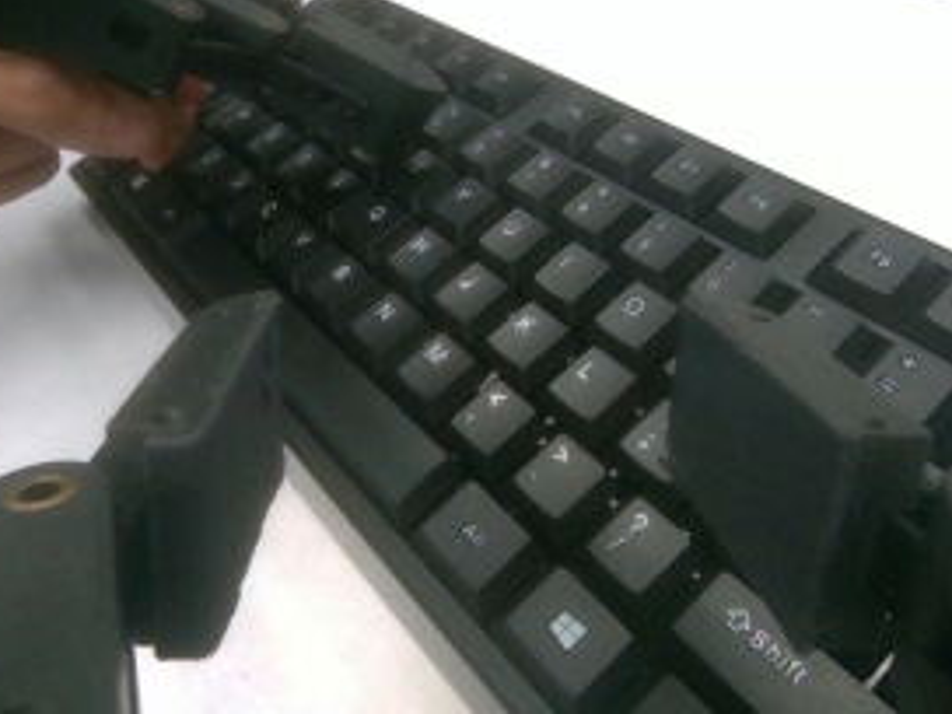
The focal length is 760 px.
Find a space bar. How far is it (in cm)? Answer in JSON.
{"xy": [386, 453], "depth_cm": 16.1}
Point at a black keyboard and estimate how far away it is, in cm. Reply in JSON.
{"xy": [484, 278], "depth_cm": 18.1}
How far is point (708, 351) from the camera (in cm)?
8.2
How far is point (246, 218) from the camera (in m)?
0.220
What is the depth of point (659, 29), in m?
0.260
